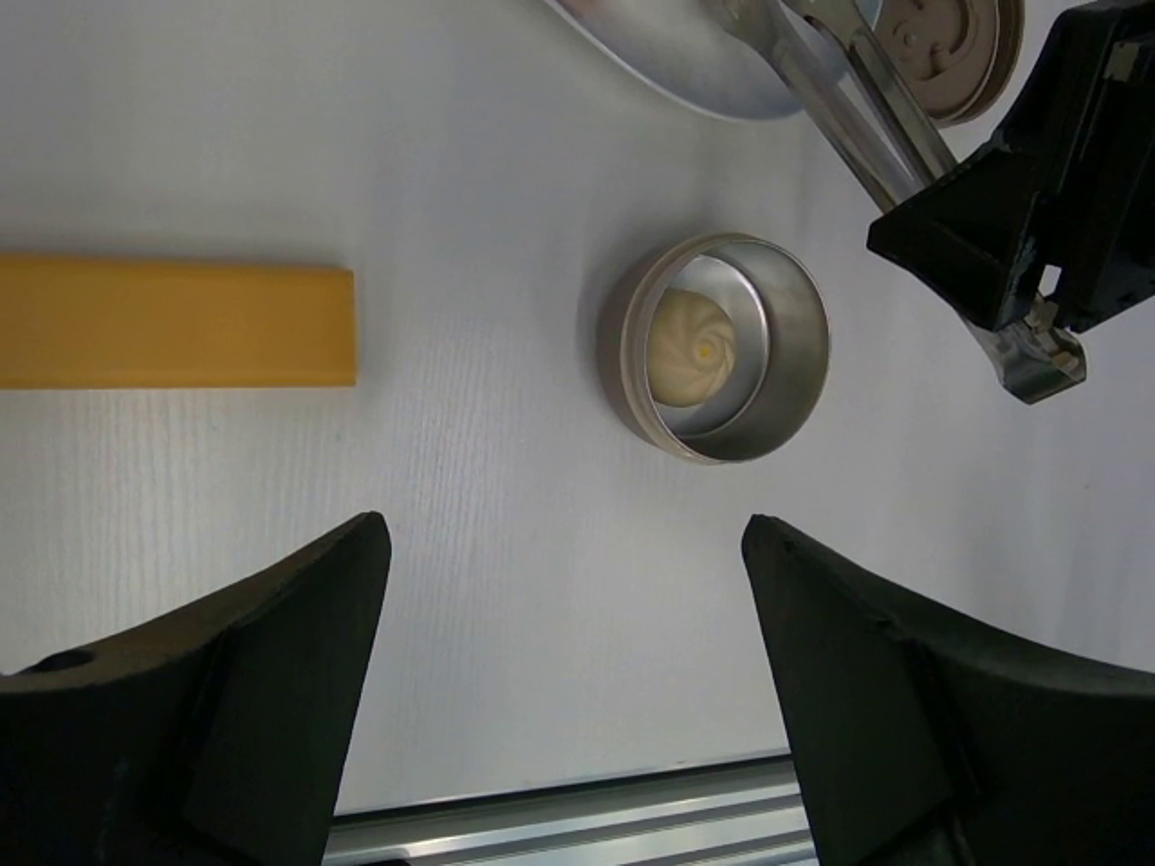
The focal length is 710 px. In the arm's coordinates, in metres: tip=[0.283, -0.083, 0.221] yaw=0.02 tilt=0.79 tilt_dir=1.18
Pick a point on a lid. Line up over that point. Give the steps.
Lid: at (951, 49)
Going straight down, the gripper lands at: (411, 415)
Offset right in the picture: about 0.323 m
Offset up in the picture: about 0.216 m
Picture right, in the arm's axes = (cos(yaw), sin(yaw)) = (cos(0.02), sin(0.02)) = (1.000, 0.020)
Picture up, in the arm's axes = (-sin(yaw), cos(yaw)) = (-0.020, 1.000)
Move = offset right * picture right + offset up * picture up = 0.323 * (1.000, 0.020) + 0.216 * (-0.020, 1.000) = (0.319, 0.222) m
Goal = tip + move = (0.283, -0.083) + (0.319, 0.222) = (0.602, 0.139) m
Length of the move = sqrt(0.319^2 + 0.222^2) = 0.389 m
Lined up already (within 0.02 m)? 0.389 >= 0.02, so no
